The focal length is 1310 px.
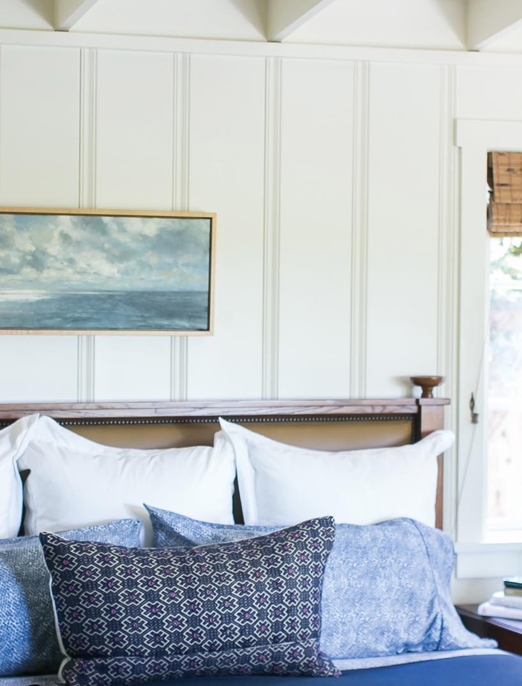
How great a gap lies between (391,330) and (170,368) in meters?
0.74

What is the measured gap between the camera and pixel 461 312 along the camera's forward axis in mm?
4286

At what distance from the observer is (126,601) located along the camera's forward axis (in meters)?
3.03

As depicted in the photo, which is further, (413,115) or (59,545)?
(413,115)

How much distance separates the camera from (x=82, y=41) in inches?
154

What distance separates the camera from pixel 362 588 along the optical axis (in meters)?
3.44

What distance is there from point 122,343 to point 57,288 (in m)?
0.26

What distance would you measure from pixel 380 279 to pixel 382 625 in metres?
1.23

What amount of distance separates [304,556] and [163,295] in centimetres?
107

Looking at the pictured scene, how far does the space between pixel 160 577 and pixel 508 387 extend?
5.75 ft

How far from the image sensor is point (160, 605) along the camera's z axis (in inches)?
120

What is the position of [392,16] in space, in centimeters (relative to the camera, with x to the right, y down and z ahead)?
(42, -104, 422)

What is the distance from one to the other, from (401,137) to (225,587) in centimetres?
176

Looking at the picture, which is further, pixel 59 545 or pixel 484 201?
pixel 484 201

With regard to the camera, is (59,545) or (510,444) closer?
(59,545)

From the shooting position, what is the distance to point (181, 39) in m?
4.02

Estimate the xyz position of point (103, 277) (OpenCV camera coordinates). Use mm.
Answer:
(-470, -194, 3910)

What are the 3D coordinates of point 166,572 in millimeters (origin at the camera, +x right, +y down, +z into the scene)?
(-222, 541, 3099)

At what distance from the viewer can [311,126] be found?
4160 millimetres

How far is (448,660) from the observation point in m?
3.40

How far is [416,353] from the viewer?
14.0 feet
